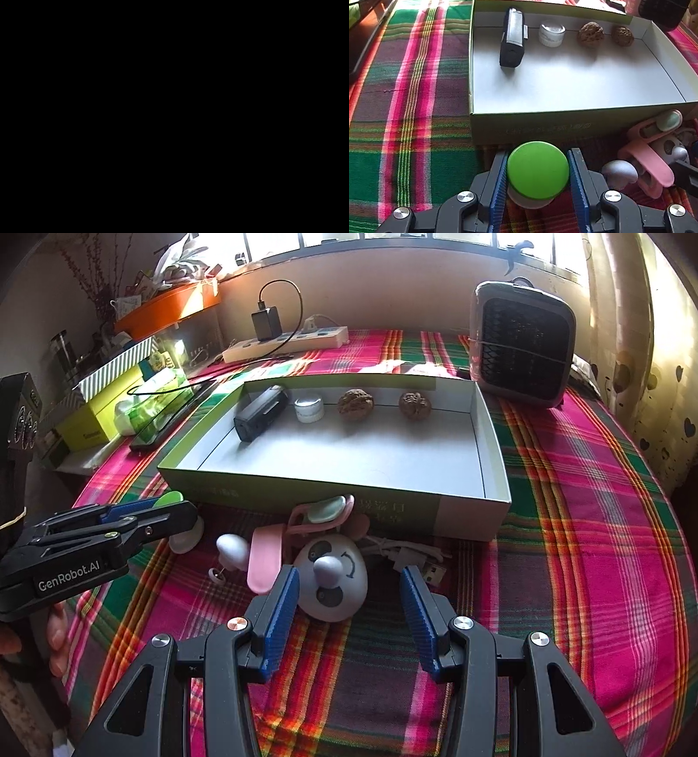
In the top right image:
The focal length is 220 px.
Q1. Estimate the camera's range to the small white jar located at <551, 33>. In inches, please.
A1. That's 8.4 inches.

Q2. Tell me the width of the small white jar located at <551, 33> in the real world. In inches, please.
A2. Best guess: 1.0 inches.

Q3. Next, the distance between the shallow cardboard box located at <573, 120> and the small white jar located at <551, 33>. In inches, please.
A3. Just about 4.3 inches.

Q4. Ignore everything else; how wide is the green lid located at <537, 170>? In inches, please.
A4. 1.2 inches or so.

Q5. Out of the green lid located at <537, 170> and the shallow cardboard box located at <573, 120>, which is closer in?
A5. I'd say the green lid.

